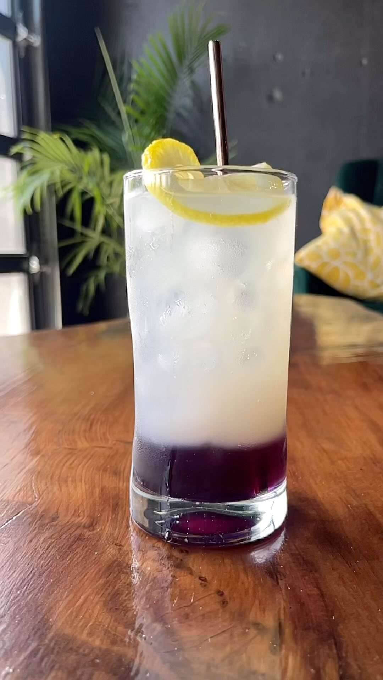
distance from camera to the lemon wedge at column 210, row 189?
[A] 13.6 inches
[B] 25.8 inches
A
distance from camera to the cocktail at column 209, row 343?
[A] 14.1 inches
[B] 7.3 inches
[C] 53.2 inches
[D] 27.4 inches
A
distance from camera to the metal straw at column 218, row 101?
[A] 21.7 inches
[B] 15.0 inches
B
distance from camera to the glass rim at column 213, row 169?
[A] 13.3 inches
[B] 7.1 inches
A
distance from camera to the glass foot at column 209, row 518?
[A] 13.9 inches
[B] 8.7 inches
A
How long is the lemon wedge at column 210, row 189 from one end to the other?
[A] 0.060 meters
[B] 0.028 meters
A
